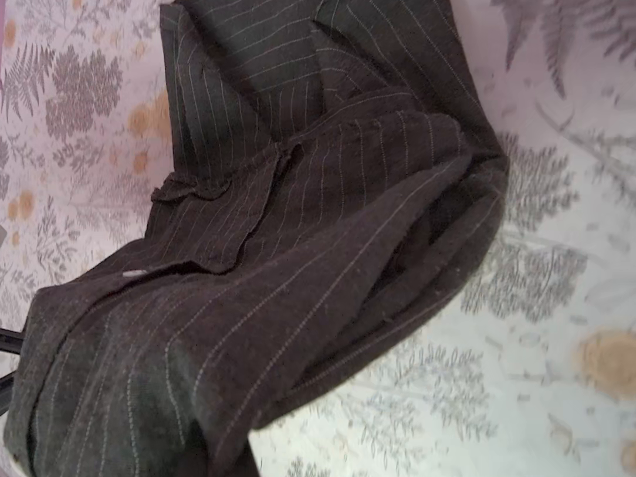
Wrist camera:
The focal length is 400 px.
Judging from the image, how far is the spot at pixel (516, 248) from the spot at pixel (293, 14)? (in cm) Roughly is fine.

19 cm.

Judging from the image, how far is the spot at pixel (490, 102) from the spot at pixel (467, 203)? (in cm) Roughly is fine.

6 cm.

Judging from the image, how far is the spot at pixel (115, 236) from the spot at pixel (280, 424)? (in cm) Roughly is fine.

23 cm.

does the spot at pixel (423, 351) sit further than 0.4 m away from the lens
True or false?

False.

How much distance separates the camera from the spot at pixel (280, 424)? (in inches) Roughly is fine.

12 in.

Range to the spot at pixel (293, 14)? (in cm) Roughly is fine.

27 cm.

